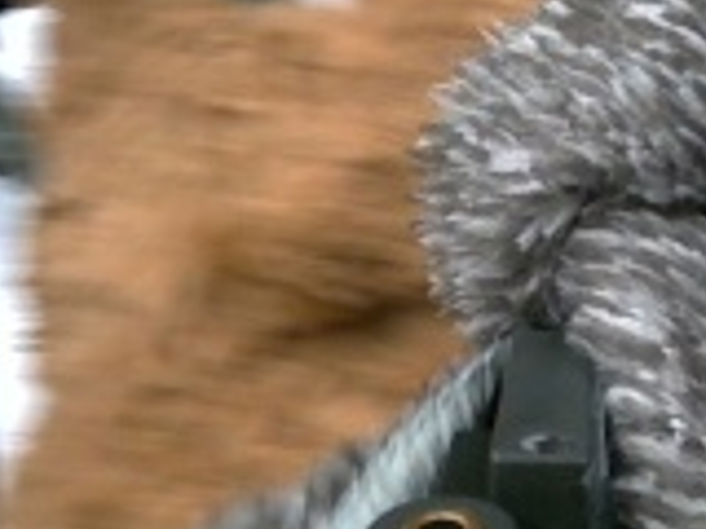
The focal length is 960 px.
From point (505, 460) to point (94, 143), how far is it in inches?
6.44

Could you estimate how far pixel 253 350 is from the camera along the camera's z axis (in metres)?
0.18

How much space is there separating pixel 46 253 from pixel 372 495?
141mm

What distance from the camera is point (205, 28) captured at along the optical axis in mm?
222

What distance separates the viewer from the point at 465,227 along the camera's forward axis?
3.85 inches

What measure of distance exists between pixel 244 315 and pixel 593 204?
0.10m

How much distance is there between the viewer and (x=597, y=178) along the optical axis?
8.9cm

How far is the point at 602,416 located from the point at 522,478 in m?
0.01

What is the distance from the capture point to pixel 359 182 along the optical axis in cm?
17.8

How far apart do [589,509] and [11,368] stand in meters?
0.31

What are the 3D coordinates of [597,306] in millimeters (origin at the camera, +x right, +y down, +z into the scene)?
(22, 4, 86)

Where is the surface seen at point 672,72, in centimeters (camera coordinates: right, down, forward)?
(3.0, -1.8, 8.7)

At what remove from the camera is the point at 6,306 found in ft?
1.24

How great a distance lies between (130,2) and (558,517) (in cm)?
19.6

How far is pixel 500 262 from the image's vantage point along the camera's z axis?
0.09 m

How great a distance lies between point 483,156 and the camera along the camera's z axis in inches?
3.84

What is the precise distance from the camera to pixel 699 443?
75mm

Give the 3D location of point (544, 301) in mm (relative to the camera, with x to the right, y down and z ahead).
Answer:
(19, 4, 92)
